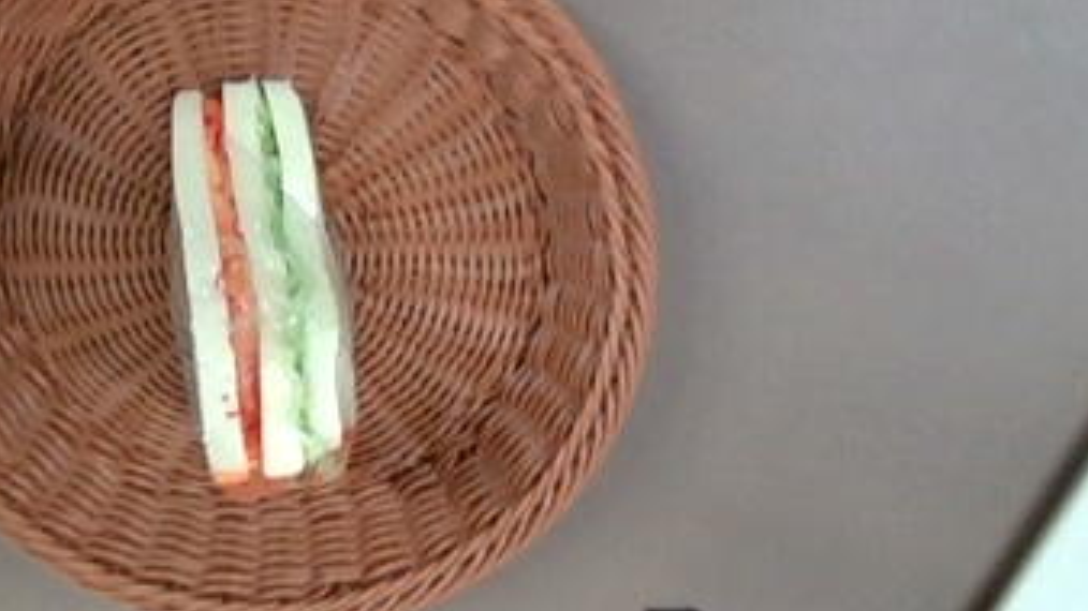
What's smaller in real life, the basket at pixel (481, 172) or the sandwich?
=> The sandwich.
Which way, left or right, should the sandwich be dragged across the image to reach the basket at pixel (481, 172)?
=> Right.
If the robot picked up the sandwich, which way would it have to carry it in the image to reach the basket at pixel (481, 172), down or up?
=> Up.
